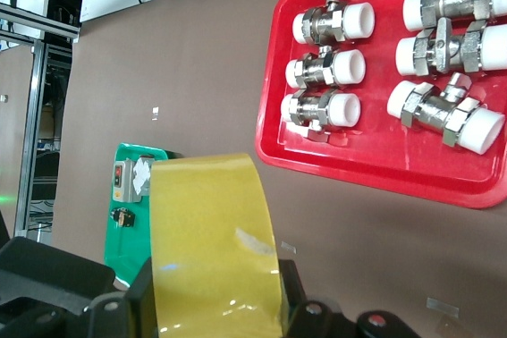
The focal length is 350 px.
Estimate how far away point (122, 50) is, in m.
0.993
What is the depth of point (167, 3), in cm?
83.1
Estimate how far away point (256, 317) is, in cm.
13.0
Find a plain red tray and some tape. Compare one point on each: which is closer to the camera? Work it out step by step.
Plain red tray: pixel (380, 154), depth: about 41.8 cm
Tape: pixel (215, 259), depth: about 13.1 cm
Comparison: 13.1 < 41.8
Answer: tape
